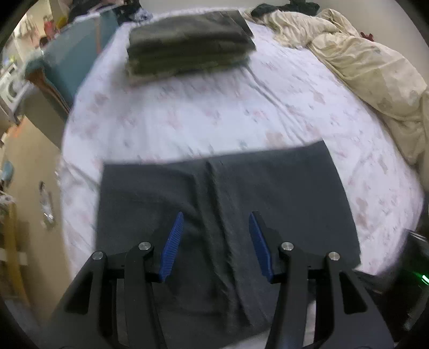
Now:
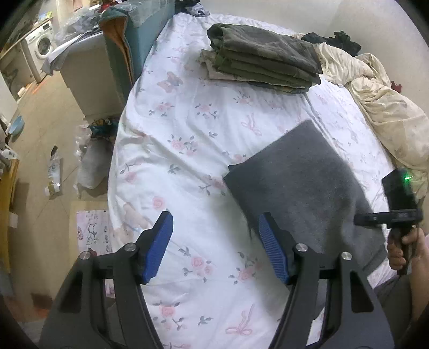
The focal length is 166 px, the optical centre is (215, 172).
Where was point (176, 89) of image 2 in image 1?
[102, 108]
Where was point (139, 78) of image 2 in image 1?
[72, 109]
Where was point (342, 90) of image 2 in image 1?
[303, 52]
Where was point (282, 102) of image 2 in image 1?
[215, 83]
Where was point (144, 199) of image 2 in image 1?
[77, 219]
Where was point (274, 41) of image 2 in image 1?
[187, 23]
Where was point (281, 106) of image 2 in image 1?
[213, 87]
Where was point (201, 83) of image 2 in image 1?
[124, 93]
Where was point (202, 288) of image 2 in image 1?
hidden
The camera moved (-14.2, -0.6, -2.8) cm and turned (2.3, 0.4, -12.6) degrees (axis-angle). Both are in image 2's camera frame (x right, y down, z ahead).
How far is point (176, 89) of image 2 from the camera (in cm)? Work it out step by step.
Match in image 1: (102, 108)
Lens distortion: too large to triangulate
Estimated depth ≈ 33.5 cm
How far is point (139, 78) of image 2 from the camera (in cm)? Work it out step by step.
Match in image 1: (72, 109)
Lens distortion: too large to triangulate
Estimated depth ≈ 31.2 cm
